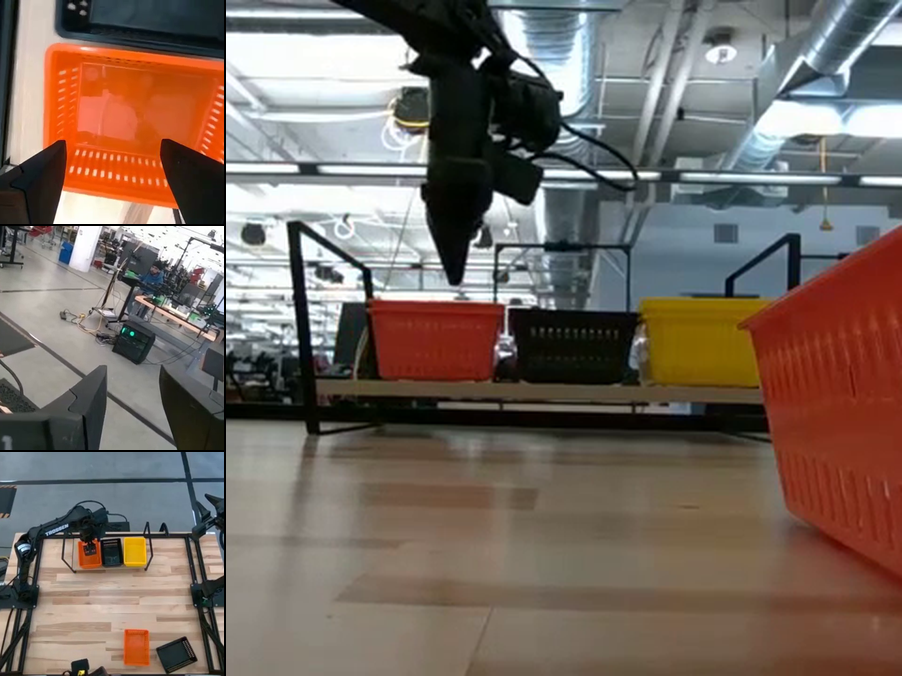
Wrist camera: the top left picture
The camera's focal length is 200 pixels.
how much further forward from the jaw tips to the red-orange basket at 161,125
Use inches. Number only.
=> 4.2
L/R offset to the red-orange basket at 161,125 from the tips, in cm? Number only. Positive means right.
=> 6.2
